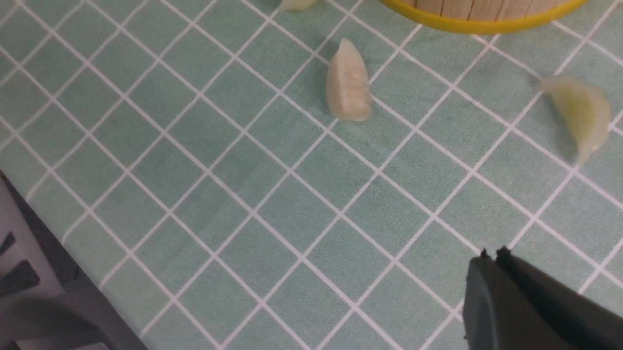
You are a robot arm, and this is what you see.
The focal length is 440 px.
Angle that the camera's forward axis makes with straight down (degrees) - 16 deg
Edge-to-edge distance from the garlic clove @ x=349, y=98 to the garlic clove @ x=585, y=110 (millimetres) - 111 millimetres
